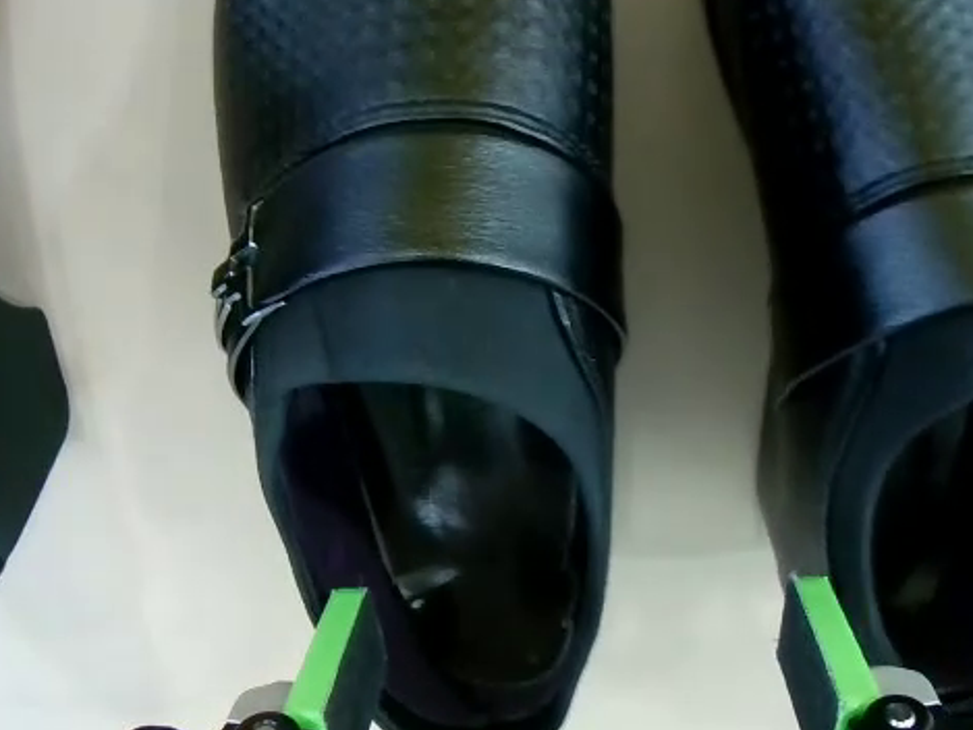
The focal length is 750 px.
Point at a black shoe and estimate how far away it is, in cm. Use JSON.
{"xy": [420, 278], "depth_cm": 11.1}
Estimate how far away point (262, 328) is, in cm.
11.9
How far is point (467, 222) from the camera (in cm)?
11.3
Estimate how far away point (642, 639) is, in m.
0.271
